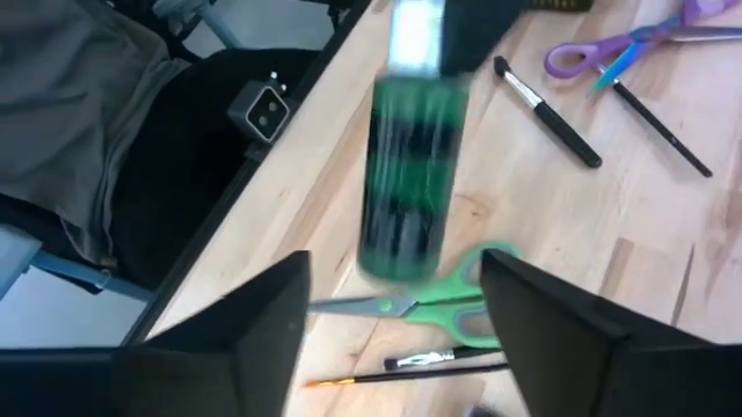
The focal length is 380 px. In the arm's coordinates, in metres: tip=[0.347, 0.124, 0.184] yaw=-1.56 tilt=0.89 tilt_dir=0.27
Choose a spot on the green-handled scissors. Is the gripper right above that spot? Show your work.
Green-handled scissors: at (444, 305)
Where the gripper would land: (462, 349)
Error right in the picture ≈ -0.010 m
Error up in the picture ≈ 0.030 m
Picture right, in the arm's axes = (cos(yaw), sin(yaw)) = (cos(-1.56), sin(-1.56)) = (0.011, -1.000)
Picture up, in the arm's axes = (-sin(yaw), cos(yaw)) = (1.000, 0.011)
Move = error right × picture right + error up × picture up = -0.010 × (0.011, -1.000) + 0.030 × (1.000, 0.011) = (0.030, 0.010) m
New position = tip + move = (0.347, 0.124) + (0.030, 0.010) = (0.377, 0.134) m
Length of the move = √(0.030² + 0.010²) = 0.032 m
Lined up (within 0.02 m)? 0.032 ≥ 0.02, so no
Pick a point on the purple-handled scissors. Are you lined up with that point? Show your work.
Purple-handled scissors: at (596, 51)
Where the gripper would land: (462, 349)
Error right in the picture ≈ 0.142 m
Error up in the picture ≈ 0.238 m
Picture right, in the arm's axes = (cos(yaw), sin(yaw)) = (cos(-1.56), sin(-1.56)) = (0.011, -1.000)
Picture up, in the arm's axes = (-sin(yaw), cos(yaw)) = (1.000, 0.011)
Move = error right × picture right + error up × picture up = 0.142 × (0.011, -1.000) + 0.238 × (1.000, 0.011) = (0.240, -0.139) m
New position = tip + move = (0.347, 0.124) + (0.240, -0.139) = (0.587, -0.015) m
Length of the move = √(0.240² + (-0.139)²) = 0.277 m
Lined up (within 0.02 m)? 0.277 ≥ 0.02, so no
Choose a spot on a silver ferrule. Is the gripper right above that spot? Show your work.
Silver ferrule: at (535, 100)
Where the gripper would land: (462, 349)
Error right in the picture ≈ 0.084 m
Error up in the picture ≈ 0.199 m
Picture right, in the arm's axes = (cos(yaw), sin(yaw)) = (cos(-1.56), sin(-1.56)) = (0.011, -1.000)
Picture up, in the arm's axes = (-sin(yaw), cos(yaw)) = (1.000, 0.011)
Move = error right × picture right + error up × picture up = 0.084 × (0.011, -1.000) + 0.199 × (1.000, 0.011) = (0.200, -0.082) m
New position = tip + move = (0.347, 0.124) + (0.200, -0.082) = (0.547, 0.042) m
Length of the move = √(0.200² + (-0.082)²) = 0.216 m
Lined up (within 0.02 m)? 0.216 ≥ 0.02, so no
